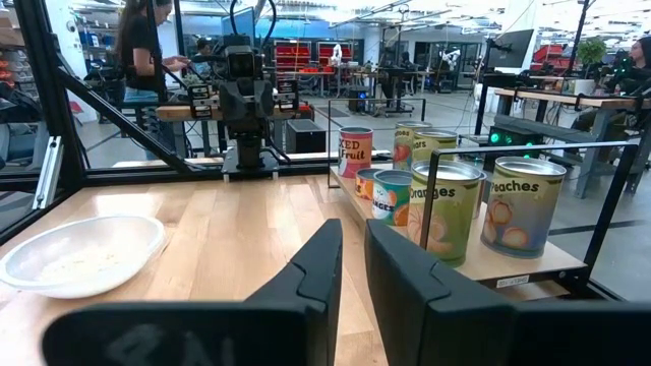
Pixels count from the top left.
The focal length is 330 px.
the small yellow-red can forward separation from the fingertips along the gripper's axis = 429 millimeters
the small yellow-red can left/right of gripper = right
